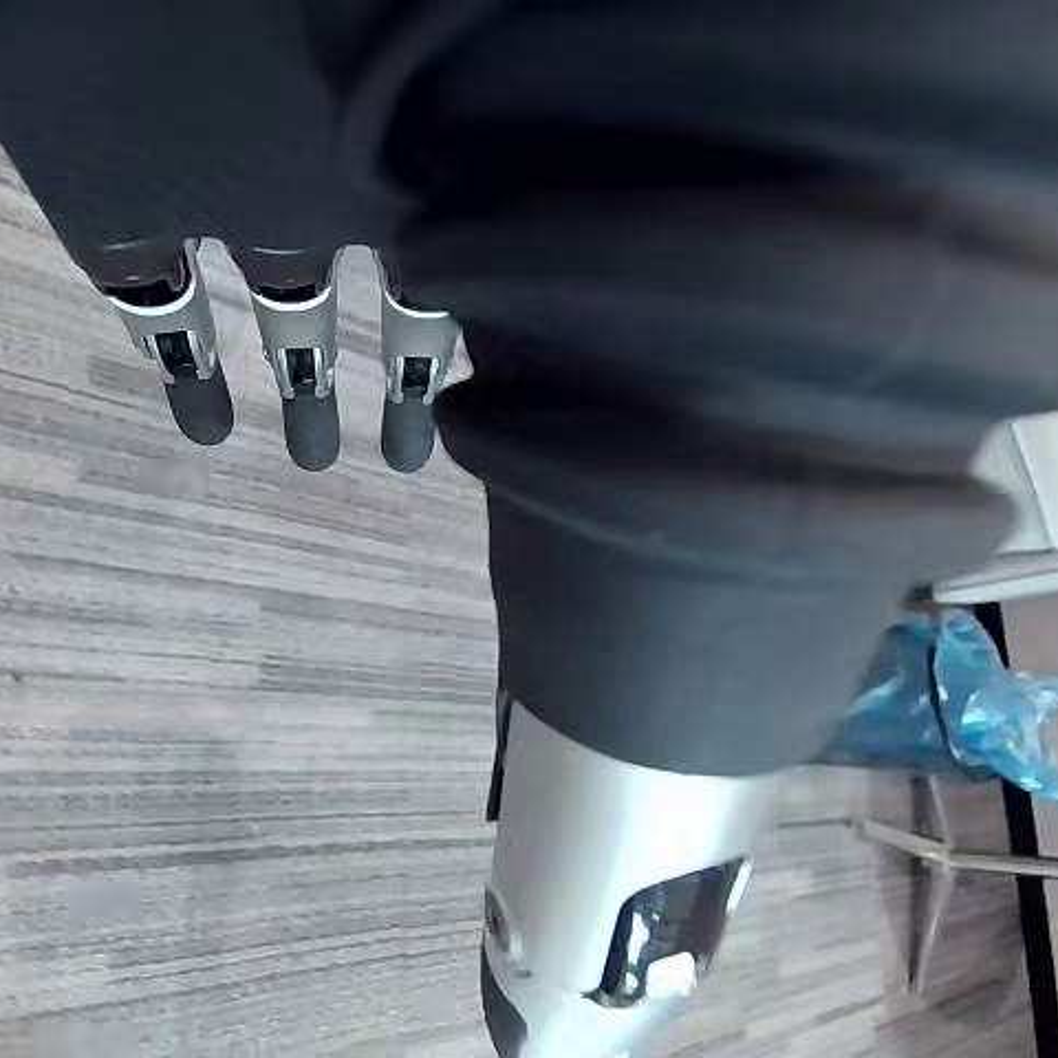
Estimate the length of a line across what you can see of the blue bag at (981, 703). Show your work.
Real span ≈ 19.1 cm
Edges: (969, 776), (992, 639)
Apparent span = √((992 - 969)² + (776 - 639)²) = 139 px
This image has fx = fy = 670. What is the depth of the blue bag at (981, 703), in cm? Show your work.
Depth = focal length · real span / apparent span = 670 · 19.1 / 139 = 92.1 cm
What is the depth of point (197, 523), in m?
0.584
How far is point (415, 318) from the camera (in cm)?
13.7
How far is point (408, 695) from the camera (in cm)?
66.1
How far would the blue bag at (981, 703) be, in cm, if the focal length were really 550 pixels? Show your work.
Depth = focal length · real span / apparent span = 550 · 19.1 / 139 = 75.6 cm
